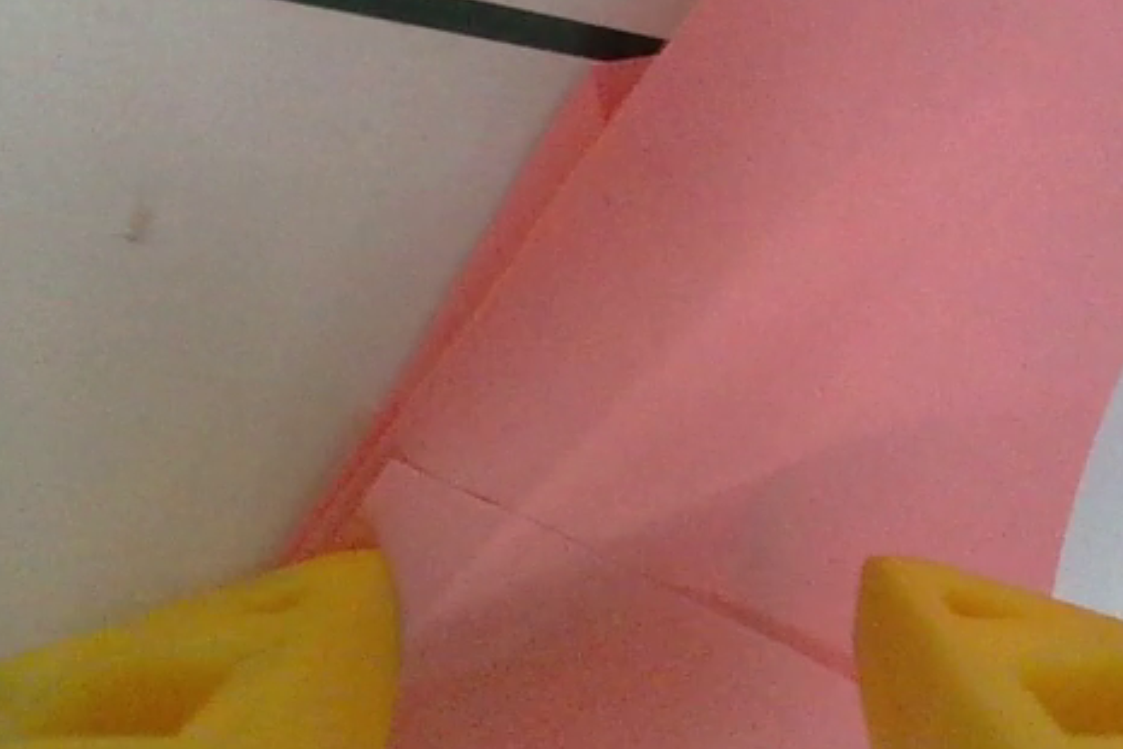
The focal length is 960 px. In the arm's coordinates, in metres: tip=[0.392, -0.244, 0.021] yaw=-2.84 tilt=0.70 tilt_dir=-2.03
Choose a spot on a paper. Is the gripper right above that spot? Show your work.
Paper: at (878, 249)
Spot straight below the gripper: (582, 577)
Error right in the image ≈ 0.043 m
Error up in the image ≈ 0.036 m
Image right, in the arm's axes = (cos(yaw), sin(yaw)) = (cos(-2.84), sin(-2.84)) = (-0.955, -0.297)
Image up, in the arm's axes = (-sin(yaw), cos(yaw)) = (0.297, -0.955)
Move = error right × image right + error up × image up = 0.043 × (-0.955, -0.297) + 0.036 × (0.297, -0.955) = (-0.030, -0.047) m
Goal = tip + move = (0.392, -0.244) + (-0.030, -0.047) = (0.362, -0.291) m
Distance to move = √((-0.030)² + (-0.047)²) = 0.056 m
Lined up (within 0.02 m)? 0.056 ≥ 0.02, so no
